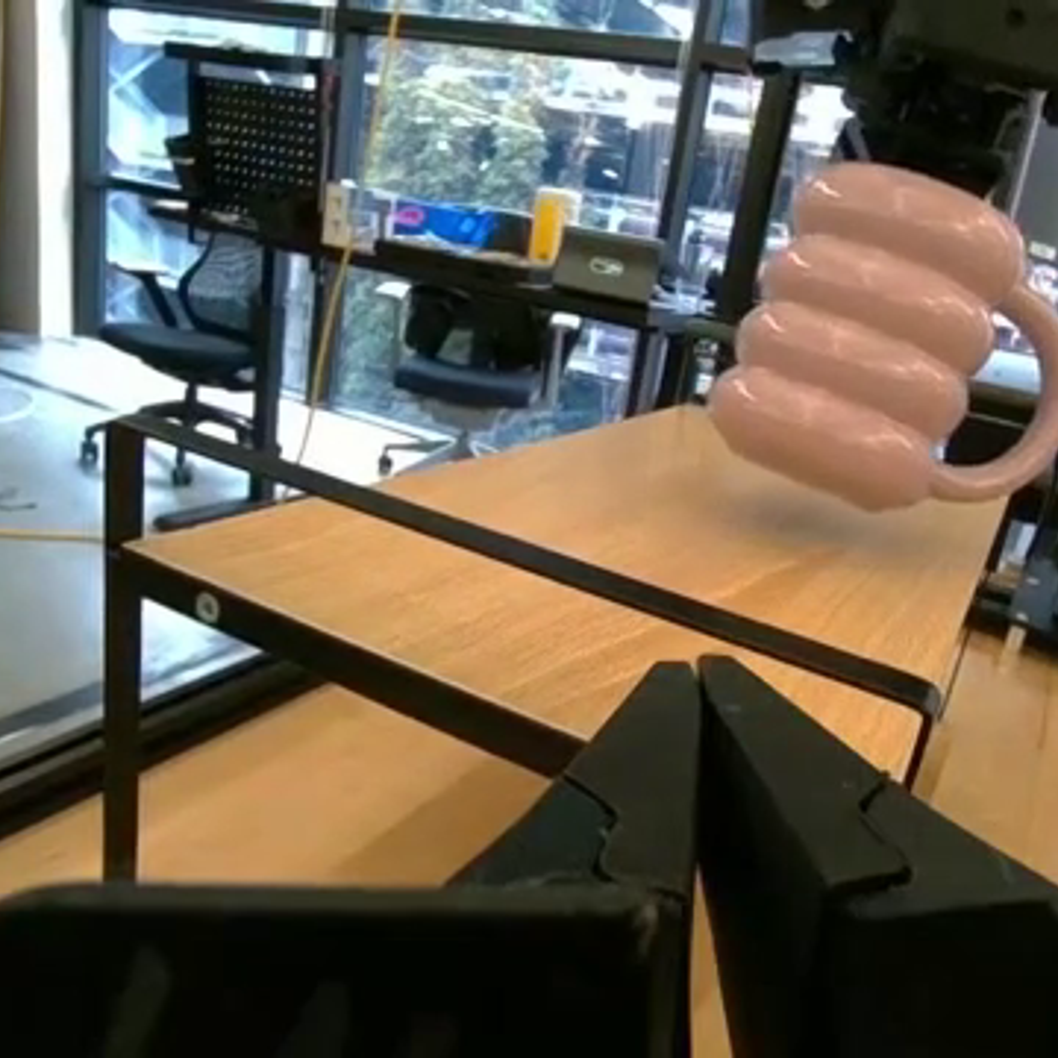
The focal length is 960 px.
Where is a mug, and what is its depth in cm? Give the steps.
Location: (865, 339)
Edge pixels: (853, 501), (978, 200)
Apparent span = sqrt((978 - 853)**2 + (501 - 200)**2) = 326 px
True span ~ 10.0 cm
Distance = focal length * true span / apparent span = 960 * 10.0 / 326 = 29.4 cm
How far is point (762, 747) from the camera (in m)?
0.08
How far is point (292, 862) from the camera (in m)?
0.35
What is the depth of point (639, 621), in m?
0.25
